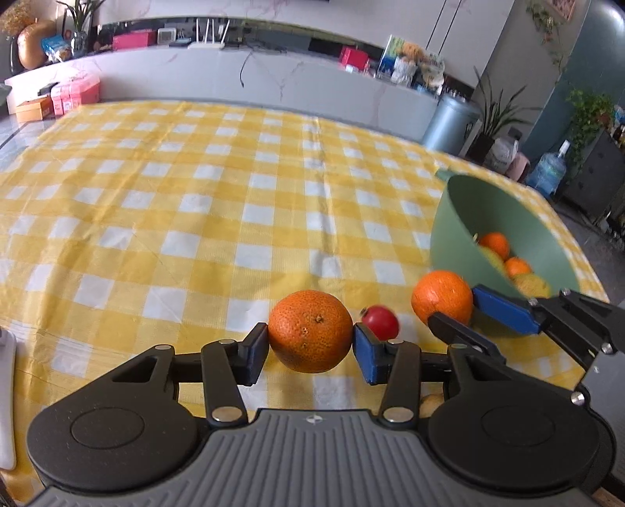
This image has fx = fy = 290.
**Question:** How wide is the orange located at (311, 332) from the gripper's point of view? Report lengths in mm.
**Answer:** 41mm.

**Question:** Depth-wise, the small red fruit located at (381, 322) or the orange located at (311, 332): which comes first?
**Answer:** The orange.

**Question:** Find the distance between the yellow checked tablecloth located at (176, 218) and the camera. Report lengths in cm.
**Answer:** 24.6cm.

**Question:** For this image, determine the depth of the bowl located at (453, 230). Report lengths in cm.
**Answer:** 21.9cm.

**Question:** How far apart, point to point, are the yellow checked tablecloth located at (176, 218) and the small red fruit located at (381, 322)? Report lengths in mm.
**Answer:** 199mm.

